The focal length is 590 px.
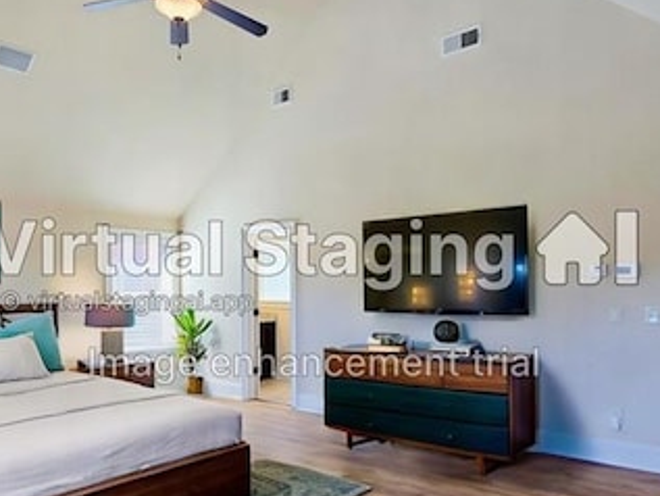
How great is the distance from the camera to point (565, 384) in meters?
4.73

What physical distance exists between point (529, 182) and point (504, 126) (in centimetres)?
53

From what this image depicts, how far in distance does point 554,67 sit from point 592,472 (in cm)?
311

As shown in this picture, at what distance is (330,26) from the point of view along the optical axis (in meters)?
5.76

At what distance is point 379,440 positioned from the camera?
5.04 metres

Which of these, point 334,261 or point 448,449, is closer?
point 448,449

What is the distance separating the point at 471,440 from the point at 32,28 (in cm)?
454

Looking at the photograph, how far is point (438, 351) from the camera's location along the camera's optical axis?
509 cm

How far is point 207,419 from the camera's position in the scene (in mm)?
3497

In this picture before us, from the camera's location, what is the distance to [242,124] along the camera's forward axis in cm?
670

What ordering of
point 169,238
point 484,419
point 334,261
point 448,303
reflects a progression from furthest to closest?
1. point 169,238
2. point 334,261
3. point 448,303
4. point 484,419

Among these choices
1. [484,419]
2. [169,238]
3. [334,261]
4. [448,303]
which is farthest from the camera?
[169,238]

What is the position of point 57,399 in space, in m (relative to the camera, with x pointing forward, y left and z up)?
(3.81, 1.82, -1.01)

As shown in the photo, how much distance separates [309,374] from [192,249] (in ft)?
7.48

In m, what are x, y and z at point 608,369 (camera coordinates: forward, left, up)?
(4.55, -2.15, -0.95)

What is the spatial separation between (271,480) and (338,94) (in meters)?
3.78

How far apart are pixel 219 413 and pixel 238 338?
3527 mm

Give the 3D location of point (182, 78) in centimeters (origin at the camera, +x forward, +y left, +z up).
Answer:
(570, 141, 159)

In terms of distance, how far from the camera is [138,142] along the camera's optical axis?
615 cm

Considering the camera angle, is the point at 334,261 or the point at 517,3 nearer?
the point at 517,3

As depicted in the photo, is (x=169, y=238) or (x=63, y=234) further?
(x=169, y=238)

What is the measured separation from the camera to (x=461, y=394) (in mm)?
4439

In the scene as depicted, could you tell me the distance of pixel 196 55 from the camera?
219 inches
